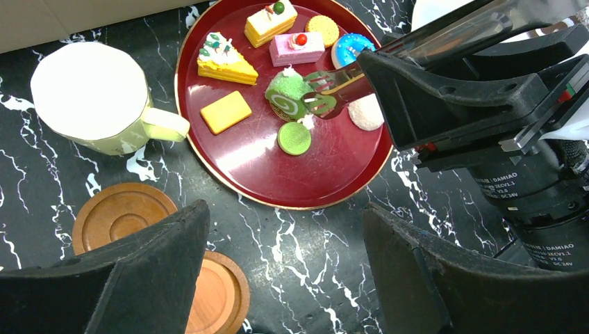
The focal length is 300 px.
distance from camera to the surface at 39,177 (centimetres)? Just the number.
31.6
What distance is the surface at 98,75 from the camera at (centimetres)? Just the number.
24.4
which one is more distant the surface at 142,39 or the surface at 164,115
surface at 142,39
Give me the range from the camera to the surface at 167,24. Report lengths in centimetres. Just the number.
37.7
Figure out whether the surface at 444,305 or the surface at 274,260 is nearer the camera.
surface at 444,305
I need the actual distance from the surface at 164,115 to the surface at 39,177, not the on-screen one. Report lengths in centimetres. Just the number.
17.3
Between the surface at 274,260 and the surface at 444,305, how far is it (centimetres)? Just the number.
32.0
